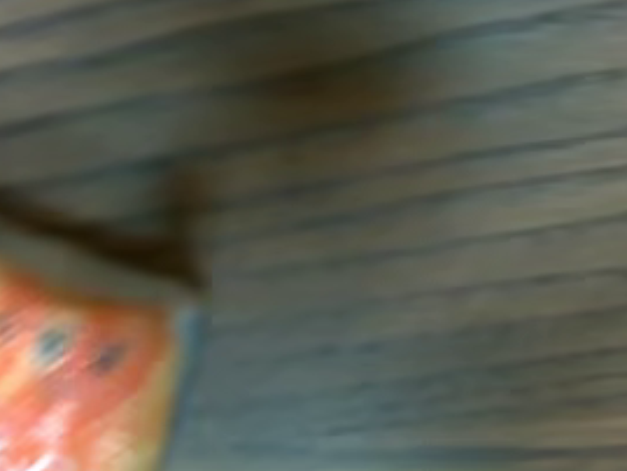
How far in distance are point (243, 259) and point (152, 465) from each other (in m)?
0.039

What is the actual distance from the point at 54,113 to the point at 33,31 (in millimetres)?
14

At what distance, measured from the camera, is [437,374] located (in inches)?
5.67

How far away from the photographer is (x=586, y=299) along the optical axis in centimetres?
14.0

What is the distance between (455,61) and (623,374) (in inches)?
2.71

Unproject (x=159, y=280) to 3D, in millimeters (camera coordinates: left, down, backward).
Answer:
(27, 8, -138)

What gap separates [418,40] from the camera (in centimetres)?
12.8

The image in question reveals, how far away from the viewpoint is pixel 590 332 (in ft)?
0.463

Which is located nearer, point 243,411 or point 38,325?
point 38,325

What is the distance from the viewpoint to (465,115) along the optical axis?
131 mm

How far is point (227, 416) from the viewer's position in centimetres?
14.7

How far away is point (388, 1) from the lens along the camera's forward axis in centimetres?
12.7

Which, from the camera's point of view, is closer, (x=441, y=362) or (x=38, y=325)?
(x=38, y=325)

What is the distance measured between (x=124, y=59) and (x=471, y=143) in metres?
0.061

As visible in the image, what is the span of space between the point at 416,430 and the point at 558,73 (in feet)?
0.236

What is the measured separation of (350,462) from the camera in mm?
149

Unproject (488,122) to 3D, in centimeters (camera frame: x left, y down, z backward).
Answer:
(-3.1, -2.0, -13.2)

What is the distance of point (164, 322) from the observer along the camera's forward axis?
0.121m

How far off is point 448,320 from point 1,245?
3.09 inches

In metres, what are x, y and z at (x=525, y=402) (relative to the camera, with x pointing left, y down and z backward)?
(-0.042, 0.033, -0.145)
